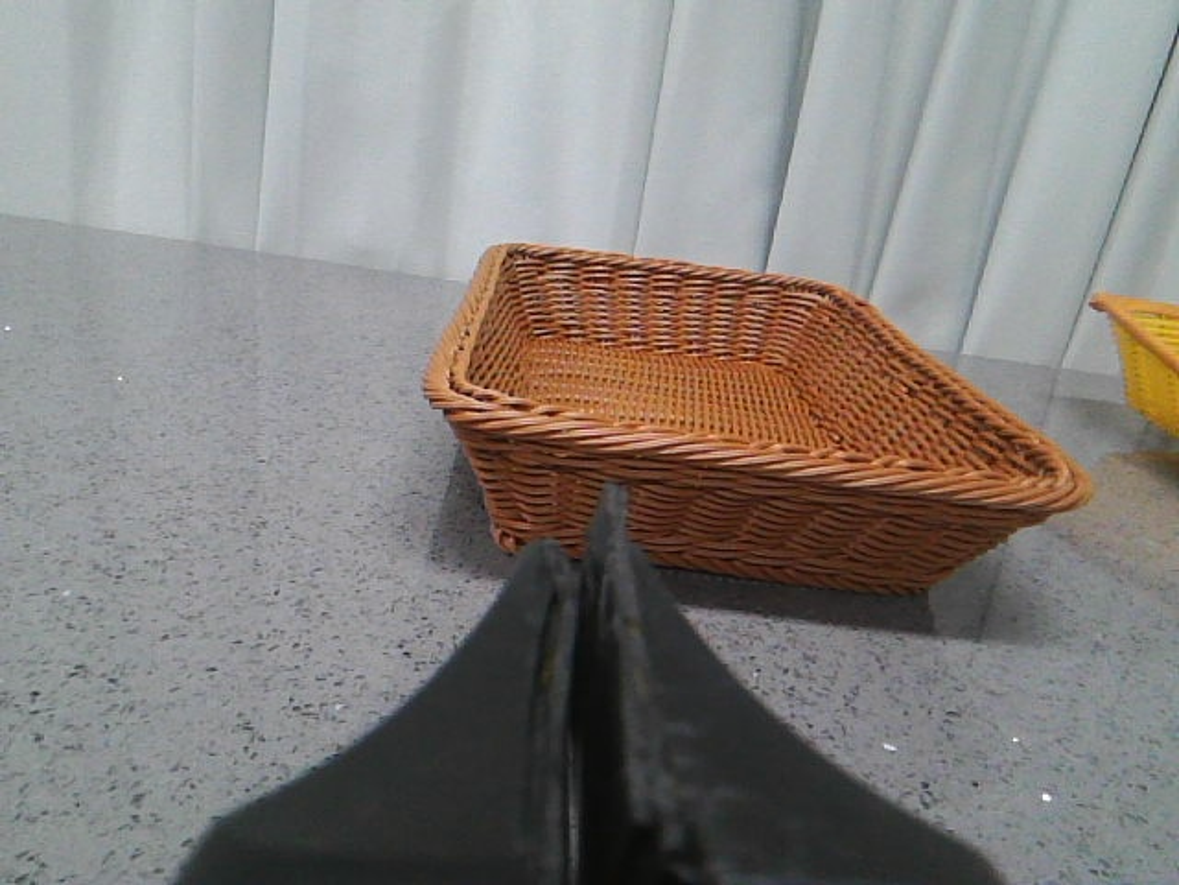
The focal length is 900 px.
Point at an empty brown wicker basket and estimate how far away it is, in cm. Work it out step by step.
Pixel: (735, 482)
Edges: (425, 387), (1071, 460)
Size in the image = √((1071 − 425)² + (460 − 387)²) = 650 px
Actual size ≈ 23.8 cm
Depth = focal length × actual size / size in the image = 900 × 23.8 / 650 = 33.0 cm
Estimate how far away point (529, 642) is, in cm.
8.6
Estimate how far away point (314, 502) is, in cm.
36.0
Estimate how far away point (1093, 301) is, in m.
0.651
